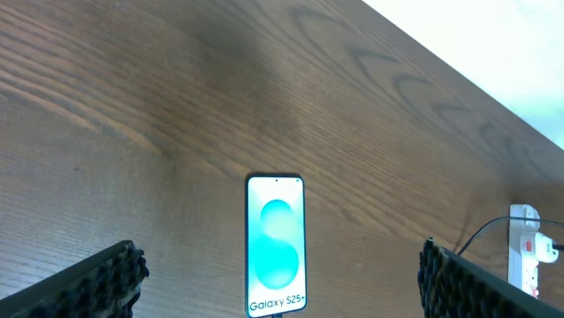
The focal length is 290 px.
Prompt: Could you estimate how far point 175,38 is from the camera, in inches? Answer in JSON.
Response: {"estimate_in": 12.8}

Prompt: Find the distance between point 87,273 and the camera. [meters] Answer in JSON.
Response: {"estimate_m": 0.071}

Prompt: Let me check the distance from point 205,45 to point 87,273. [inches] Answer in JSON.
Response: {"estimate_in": 12.5}

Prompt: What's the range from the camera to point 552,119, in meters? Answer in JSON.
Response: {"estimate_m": 0.628}

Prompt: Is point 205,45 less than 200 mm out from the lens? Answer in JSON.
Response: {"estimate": false}

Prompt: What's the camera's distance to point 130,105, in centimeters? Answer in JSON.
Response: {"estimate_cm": 29.6}

